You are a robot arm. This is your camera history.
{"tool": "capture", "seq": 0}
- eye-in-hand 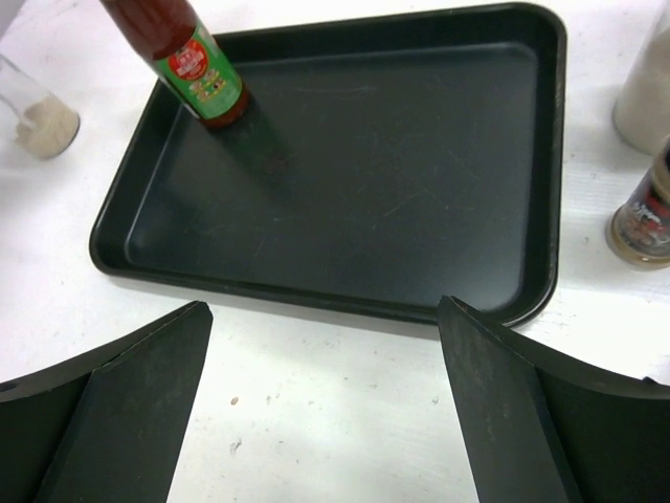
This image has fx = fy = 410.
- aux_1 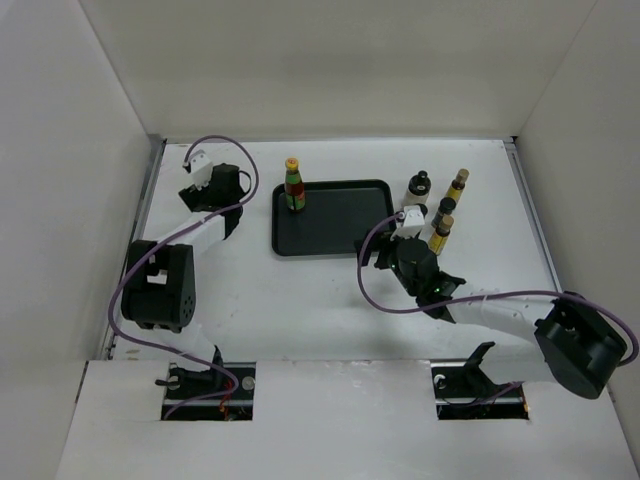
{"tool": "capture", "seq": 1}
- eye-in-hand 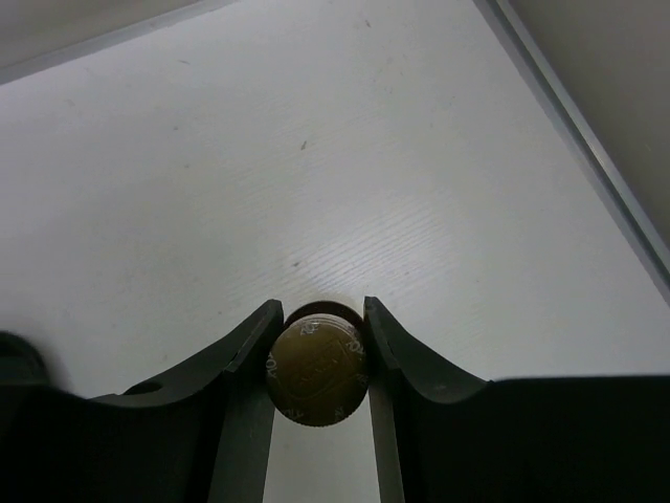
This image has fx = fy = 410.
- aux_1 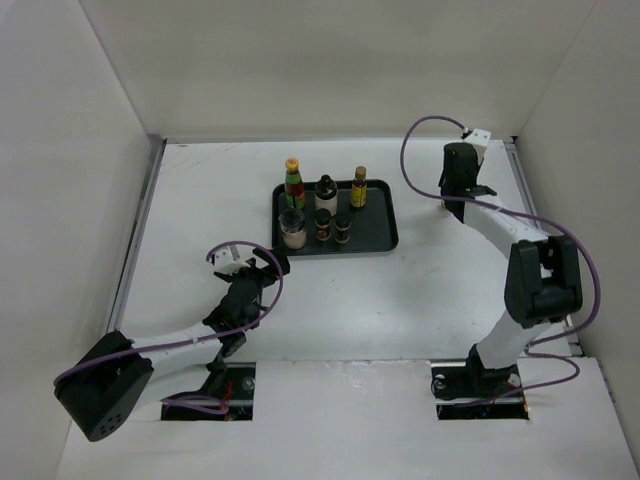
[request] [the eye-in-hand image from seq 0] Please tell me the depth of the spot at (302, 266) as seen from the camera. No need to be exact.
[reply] 11 inches.
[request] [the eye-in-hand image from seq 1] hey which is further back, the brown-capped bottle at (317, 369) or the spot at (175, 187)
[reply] The spot at (175, 187).
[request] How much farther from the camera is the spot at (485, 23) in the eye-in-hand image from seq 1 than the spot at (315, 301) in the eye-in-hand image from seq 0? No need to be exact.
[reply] 4 inches.
